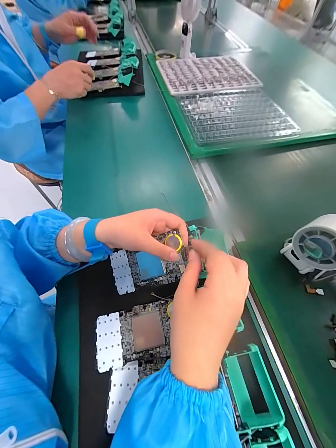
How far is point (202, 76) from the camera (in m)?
0.643
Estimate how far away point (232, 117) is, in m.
0.508
